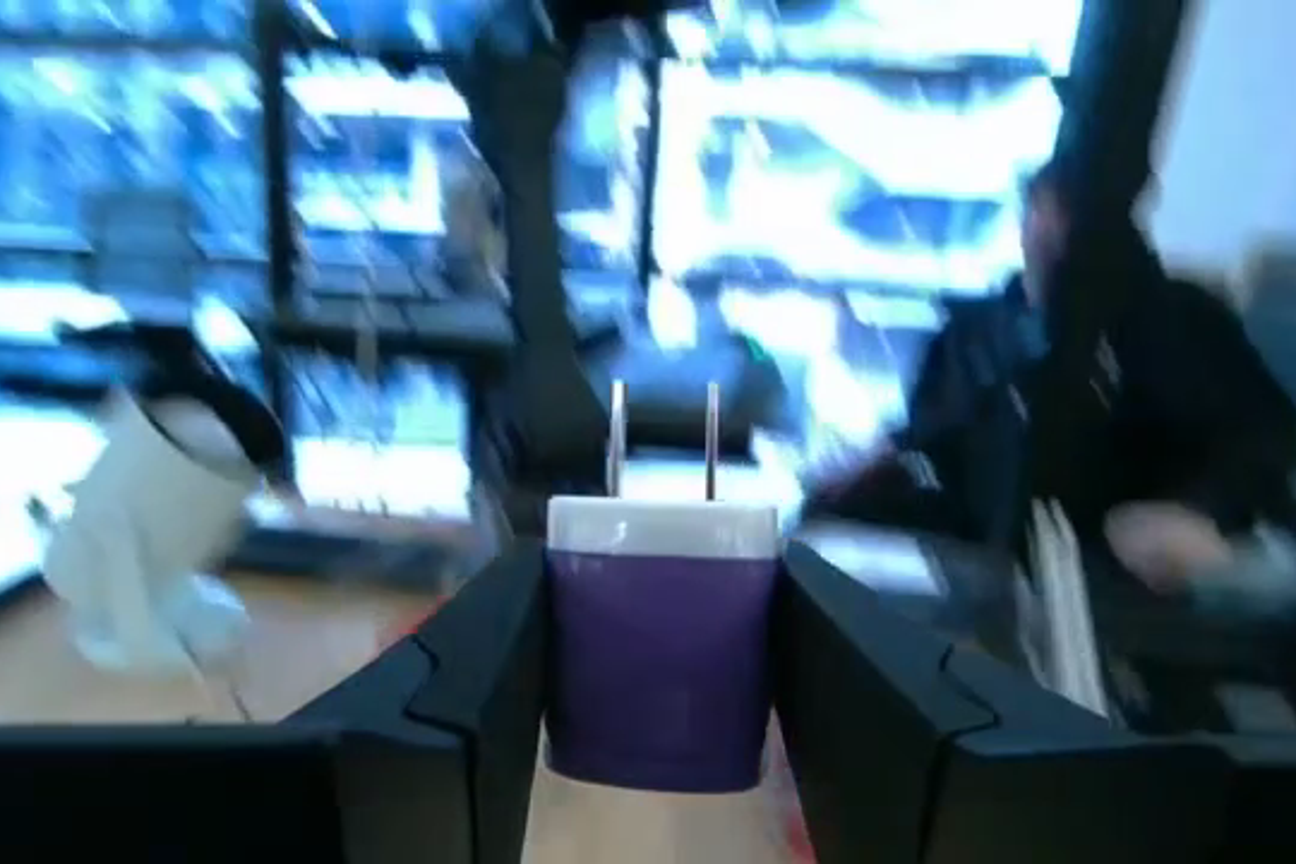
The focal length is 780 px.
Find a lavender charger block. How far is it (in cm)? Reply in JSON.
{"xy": [663, 567], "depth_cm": 9.1}
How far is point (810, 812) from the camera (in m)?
0.085
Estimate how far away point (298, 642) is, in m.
0.545
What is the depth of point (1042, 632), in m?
0.516
